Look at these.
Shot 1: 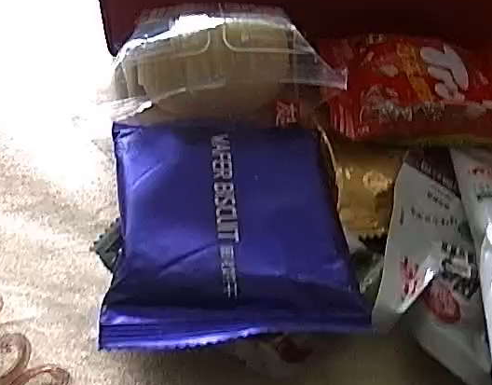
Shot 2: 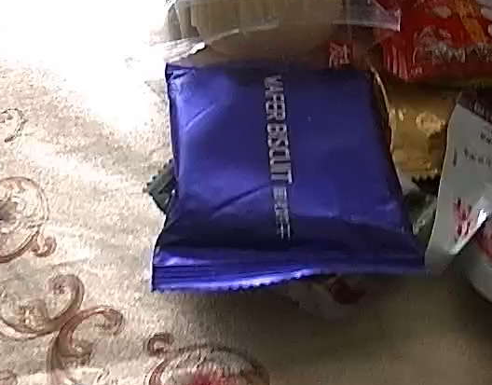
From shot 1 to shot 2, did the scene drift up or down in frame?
Up
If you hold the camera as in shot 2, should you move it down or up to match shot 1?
Up
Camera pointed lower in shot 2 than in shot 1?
Yes
